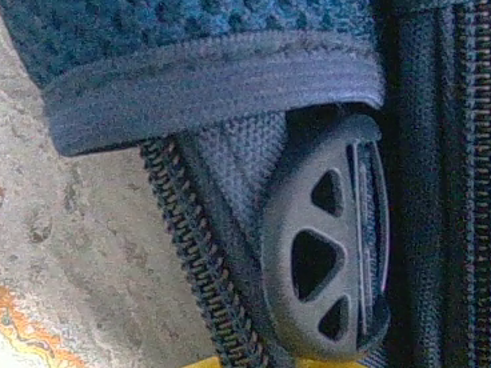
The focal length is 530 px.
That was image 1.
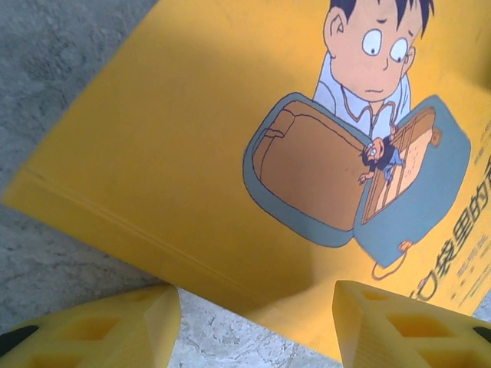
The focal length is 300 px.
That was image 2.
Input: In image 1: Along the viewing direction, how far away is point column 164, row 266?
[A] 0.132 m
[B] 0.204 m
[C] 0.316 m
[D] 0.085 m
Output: [A]
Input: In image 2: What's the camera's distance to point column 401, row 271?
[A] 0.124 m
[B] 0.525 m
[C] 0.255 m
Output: [A]
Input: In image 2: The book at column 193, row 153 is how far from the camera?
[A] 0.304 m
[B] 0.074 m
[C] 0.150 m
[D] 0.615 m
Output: [B]
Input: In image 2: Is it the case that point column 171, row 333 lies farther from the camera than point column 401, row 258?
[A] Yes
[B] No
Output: [B]
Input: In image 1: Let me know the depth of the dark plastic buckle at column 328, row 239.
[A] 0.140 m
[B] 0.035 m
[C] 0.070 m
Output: [C]
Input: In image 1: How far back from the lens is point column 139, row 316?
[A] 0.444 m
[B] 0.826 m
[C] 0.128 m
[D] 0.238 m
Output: [C]
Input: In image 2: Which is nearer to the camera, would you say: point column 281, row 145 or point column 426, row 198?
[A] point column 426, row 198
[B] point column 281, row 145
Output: [B]
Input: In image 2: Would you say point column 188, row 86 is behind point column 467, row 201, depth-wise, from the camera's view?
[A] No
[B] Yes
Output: [A]
